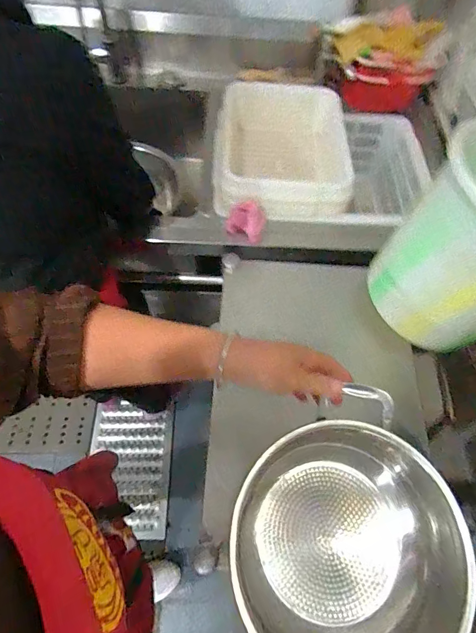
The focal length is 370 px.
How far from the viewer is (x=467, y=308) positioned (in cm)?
57.3

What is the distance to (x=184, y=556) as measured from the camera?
1.156m

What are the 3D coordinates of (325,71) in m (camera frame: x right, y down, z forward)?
(0.242, -0.677, 1.021)

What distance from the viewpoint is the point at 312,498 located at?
1.560ft

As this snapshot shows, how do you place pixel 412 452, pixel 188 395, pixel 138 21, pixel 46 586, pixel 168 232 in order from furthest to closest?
pixel 188 395, pixel 138 21, pixel 168 232, pixel 412 452, pixel 46 586

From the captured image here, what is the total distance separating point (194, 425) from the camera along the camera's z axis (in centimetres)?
134.7

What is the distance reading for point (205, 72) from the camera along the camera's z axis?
1071 mm

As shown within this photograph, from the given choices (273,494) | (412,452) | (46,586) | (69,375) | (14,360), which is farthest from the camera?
(273,494)

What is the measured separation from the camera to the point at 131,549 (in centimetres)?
58.7

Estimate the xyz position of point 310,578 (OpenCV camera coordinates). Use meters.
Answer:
(0.088, 0.318, 0.445)

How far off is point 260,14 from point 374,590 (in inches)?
54.02

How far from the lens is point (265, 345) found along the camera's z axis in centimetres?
39.6

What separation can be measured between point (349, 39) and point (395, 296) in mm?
763

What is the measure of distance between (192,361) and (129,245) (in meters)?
0.591

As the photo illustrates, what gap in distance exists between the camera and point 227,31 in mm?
1096

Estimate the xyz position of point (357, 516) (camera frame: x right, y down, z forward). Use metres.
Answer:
(0.151, 0.254, 0.465)

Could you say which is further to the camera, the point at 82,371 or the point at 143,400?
the point at 143,400

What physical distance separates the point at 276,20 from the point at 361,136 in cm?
42.7

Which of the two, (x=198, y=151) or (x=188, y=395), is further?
(x=188, y=395)

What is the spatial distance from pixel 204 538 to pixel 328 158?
1.189m

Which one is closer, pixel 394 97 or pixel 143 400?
pixel 394 97

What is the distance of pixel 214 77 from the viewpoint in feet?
3.541

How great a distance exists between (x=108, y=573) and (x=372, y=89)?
1.195 meters
